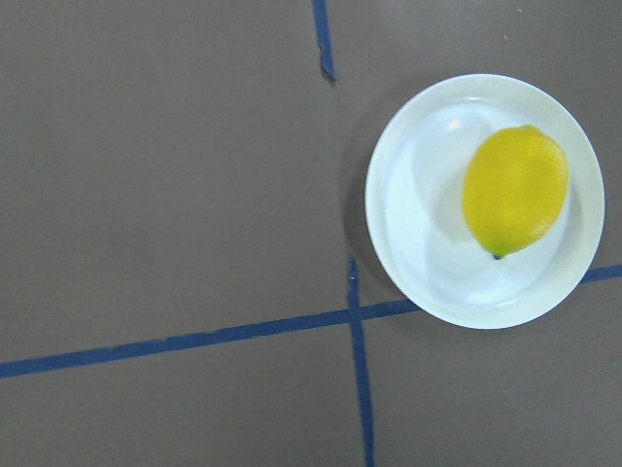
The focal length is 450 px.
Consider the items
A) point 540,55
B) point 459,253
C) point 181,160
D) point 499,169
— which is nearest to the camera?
point 499,169

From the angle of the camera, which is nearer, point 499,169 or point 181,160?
point 499,169

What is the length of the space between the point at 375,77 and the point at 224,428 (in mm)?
272

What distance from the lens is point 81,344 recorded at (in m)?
0.296

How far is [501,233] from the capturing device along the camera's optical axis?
29.2 cm

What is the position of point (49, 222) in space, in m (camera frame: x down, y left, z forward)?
(-0.009, 0.172, 0.296)

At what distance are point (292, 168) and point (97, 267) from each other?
14.7cm

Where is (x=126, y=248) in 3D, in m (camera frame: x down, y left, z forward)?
(0.008, 0.124, 0.303)

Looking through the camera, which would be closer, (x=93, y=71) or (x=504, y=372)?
(x=93, y=71)

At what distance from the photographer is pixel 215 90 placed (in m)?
0.318

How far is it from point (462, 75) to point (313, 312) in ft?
0.700

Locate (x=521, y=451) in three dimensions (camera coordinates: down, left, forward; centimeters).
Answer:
(16.2, -15.7, 33.8)

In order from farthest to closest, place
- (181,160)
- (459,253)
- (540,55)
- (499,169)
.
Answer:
(540,55)
(459,253)
(181,160)
(499,169)

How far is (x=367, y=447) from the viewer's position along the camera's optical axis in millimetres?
320

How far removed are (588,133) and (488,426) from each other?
243 mm

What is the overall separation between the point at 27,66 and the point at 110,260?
14.0 cm

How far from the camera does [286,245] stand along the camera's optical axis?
0.319m

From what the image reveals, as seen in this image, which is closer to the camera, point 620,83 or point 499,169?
point 499,169

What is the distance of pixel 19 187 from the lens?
11.60 inches

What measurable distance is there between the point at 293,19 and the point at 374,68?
2.73 inches

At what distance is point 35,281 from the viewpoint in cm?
29.3

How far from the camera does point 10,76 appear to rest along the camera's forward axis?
0.297m

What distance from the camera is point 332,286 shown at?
32.3 centimetres
